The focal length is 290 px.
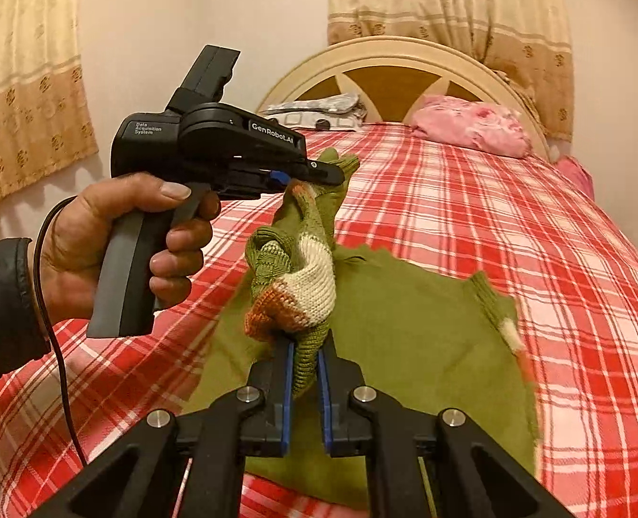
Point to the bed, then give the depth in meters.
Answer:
[536,227], 0.442 meters

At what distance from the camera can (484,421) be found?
156mm

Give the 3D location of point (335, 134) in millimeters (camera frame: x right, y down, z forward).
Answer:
(77, -544, 1199)

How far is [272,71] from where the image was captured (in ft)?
5.271

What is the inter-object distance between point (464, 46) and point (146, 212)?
1752 millimetres

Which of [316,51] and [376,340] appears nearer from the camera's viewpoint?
[376,340]

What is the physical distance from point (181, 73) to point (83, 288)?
7.341ft

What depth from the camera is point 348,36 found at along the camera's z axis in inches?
51.92

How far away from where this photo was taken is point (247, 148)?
14.4 cm

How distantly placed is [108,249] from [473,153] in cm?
116.1

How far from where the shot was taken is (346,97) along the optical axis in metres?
1.382

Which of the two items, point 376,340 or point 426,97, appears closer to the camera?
point 376,340

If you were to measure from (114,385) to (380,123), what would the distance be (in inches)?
64.57

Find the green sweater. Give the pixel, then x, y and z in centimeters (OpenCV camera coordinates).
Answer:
[417, 337], at (8.8, 6.8, 24.1)

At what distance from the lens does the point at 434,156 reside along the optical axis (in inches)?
33.78

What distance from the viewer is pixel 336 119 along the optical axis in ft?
4.365

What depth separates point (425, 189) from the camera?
1.945 ft

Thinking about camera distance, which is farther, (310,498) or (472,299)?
(472,299)

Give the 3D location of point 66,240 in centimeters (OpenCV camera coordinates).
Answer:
(-13.5, -1.0, 11.3)
